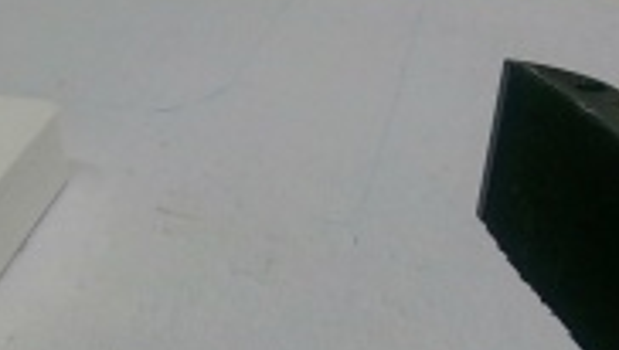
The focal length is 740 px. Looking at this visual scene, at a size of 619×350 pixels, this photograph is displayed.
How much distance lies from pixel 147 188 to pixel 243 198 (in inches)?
1.36

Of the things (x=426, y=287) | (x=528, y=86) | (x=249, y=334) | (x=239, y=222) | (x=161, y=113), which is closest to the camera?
(x=528, y=86)

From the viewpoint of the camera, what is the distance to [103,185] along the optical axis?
261 millimetres

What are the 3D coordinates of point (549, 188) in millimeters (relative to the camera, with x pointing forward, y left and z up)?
(104, -30, -2)

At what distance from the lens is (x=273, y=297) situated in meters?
0.220

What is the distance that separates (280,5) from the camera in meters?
0.416

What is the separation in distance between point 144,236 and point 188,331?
0.147ft

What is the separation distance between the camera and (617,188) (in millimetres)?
92

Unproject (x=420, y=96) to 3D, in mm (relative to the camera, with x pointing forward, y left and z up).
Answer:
(328, -45, 33)

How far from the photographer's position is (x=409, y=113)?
1.039 feet

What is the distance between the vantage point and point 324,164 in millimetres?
281

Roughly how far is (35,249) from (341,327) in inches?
3.90

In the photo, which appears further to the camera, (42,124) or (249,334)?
(42,124)

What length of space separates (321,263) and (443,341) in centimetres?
4.3

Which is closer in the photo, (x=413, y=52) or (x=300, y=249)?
(x=300, y=249)

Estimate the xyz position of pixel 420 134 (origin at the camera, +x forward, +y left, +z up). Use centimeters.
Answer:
(30.3, -4.1, 1.6)

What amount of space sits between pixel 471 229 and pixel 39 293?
5.45 inches

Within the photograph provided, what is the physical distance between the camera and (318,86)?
33.3cm

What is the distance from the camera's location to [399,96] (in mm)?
328

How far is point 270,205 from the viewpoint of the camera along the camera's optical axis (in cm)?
25.7

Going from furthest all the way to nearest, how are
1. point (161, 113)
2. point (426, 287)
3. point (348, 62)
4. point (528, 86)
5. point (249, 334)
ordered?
point (348, 62), point (161, 113), point (426, 287), point (249, 334), point (528, 86)

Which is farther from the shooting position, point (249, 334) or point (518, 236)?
point (249, 334)

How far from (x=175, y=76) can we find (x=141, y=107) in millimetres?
32
